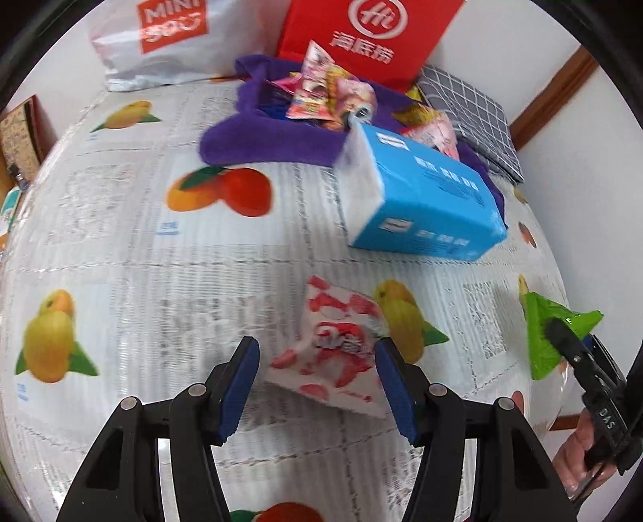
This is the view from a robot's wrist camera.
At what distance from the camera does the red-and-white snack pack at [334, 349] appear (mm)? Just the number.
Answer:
123
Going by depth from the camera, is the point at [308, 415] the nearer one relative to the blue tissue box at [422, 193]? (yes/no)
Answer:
Yes
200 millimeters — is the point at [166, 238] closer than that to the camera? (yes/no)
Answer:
Yes
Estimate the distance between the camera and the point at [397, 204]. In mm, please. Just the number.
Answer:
142
